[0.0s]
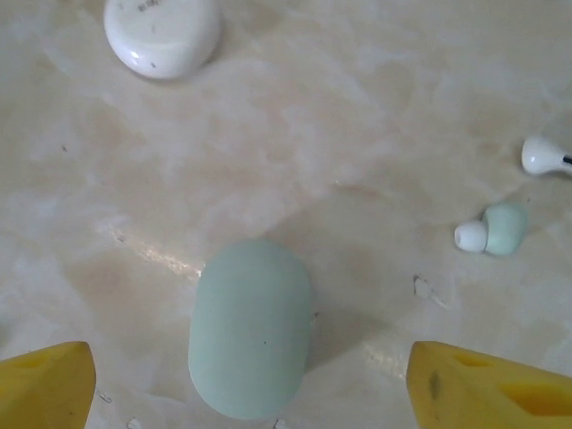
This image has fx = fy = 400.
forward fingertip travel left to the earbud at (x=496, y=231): 7 centimeters
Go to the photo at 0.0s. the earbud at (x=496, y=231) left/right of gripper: right
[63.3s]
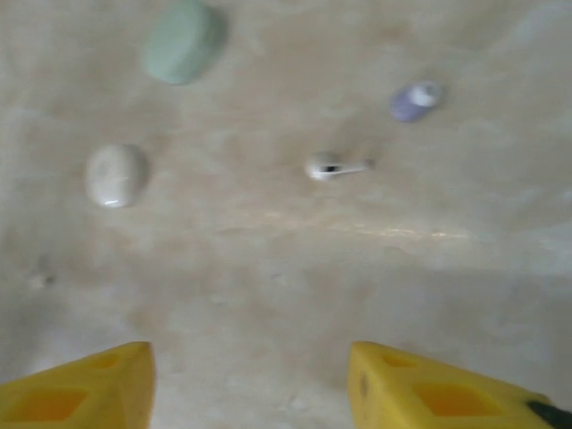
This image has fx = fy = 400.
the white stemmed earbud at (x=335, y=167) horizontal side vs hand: right
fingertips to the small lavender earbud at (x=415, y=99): 15 centimeters
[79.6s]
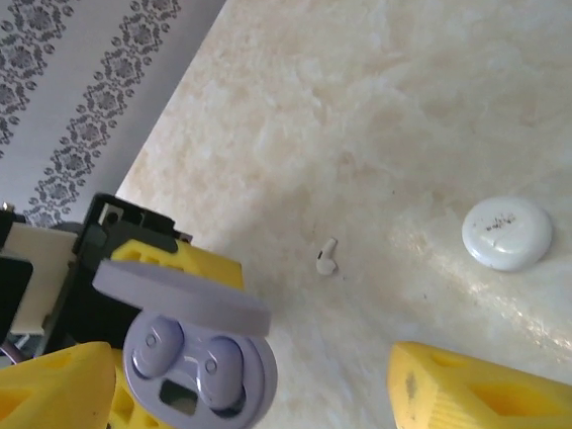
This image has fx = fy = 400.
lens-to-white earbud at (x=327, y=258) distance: 35 centimeters
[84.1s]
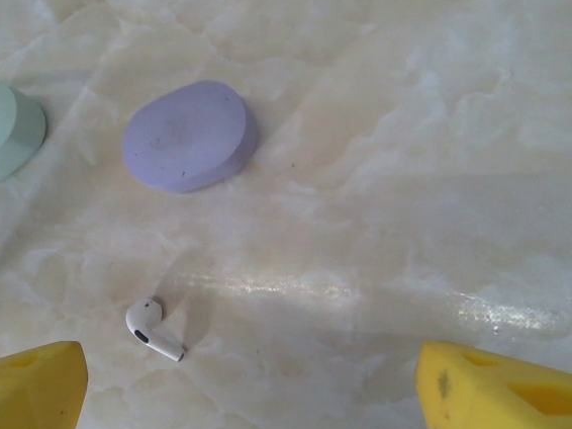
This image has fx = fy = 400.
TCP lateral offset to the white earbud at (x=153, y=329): left: 4 centimeters
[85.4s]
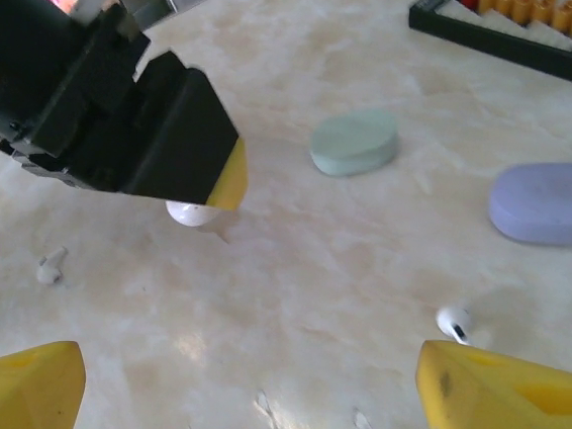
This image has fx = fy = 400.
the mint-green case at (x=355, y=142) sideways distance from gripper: right: 7 centimeters
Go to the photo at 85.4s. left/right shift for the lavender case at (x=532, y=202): right: 15 centimeters
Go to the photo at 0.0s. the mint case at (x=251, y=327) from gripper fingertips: 6 centimeters
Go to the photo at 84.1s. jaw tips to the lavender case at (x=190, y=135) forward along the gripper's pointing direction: 9 centimeters
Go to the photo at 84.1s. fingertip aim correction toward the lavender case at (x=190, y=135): left: 2 centimeters; up: 3 centimeters
